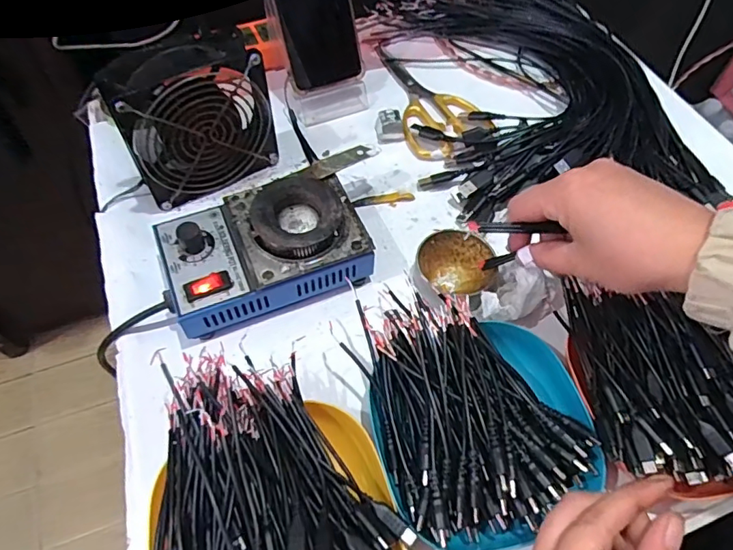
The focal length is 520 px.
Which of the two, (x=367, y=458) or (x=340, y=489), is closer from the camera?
(x=340, y=489)

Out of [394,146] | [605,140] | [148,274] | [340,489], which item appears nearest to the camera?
[340,489]

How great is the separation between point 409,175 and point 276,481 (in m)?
0.30

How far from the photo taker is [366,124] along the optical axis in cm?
52.0

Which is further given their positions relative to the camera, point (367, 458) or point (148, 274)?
point (148, 274)

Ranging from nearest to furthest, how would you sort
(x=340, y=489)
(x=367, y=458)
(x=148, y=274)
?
(x=340, y=489) < (x=367, y=458) < (x=148, y=274)

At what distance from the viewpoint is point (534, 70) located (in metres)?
0.56

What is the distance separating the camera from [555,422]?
1.046ft

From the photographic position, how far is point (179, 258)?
383 mm

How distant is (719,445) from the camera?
1.020ft

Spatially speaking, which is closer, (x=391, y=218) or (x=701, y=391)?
(x=701, y=391)

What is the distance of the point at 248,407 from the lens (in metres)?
0.31

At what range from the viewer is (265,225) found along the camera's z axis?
37.2 centimetres

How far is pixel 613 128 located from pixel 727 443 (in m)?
0.28

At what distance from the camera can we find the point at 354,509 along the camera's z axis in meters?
0.29

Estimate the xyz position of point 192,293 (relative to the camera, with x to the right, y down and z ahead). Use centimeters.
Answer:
(-12.3, 1.3, 36.4)

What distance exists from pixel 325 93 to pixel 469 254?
0.743ft

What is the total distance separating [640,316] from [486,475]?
6.15 inches

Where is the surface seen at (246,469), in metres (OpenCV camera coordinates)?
(-0.067, 0.109, 0.289)

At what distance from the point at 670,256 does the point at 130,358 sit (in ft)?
1.18

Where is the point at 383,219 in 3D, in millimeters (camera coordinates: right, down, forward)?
(15, -49, 461)

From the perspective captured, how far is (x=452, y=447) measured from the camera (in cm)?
30.9

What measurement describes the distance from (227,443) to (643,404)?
0.25 meters
